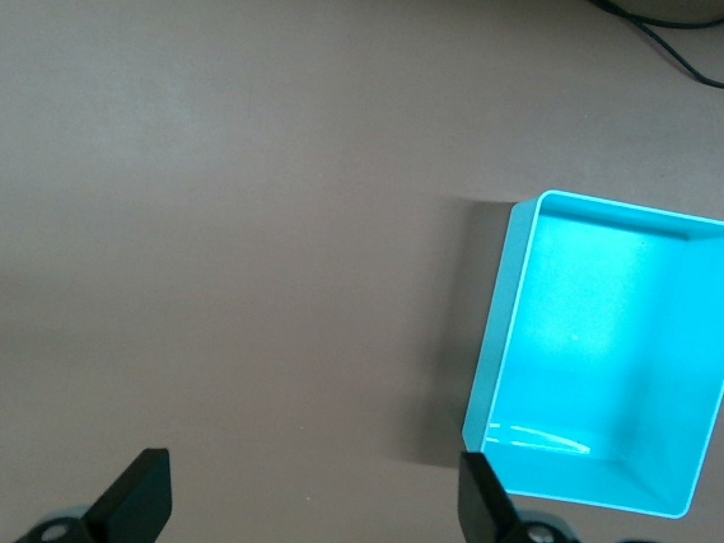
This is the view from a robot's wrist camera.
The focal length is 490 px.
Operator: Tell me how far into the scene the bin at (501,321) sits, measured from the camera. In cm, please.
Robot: 54.2
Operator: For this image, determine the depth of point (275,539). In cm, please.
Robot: 62.6
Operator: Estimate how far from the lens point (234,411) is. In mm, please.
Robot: 603
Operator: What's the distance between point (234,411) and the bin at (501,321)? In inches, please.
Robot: 13.4
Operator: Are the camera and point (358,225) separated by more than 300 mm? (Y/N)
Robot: Y
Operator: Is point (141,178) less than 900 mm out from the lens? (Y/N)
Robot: Y
